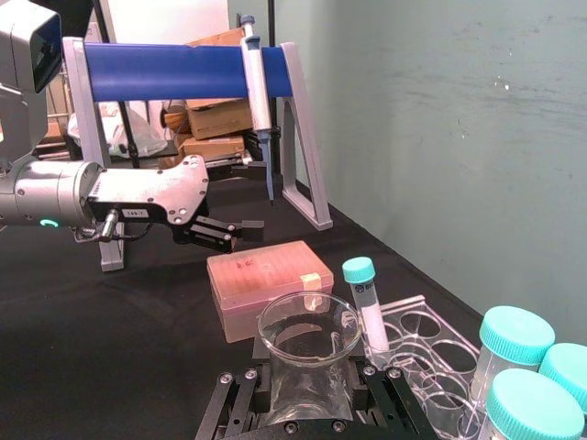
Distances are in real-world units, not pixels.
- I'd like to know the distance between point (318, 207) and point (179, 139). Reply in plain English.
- They're about 1.722 metres apart.
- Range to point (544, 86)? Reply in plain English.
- About 0.628 metres from the camera.
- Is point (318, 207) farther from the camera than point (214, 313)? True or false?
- True.
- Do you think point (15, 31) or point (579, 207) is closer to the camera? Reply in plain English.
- Point (15, 31) sits closer.
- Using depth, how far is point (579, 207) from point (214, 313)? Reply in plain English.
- That's roughly 0.628 metres.
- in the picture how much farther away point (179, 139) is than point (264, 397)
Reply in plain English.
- Point (179, 139) is 1.953 metres farther back.
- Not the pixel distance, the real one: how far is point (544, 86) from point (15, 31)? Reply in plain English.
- Around 0.746 metres, point to point.
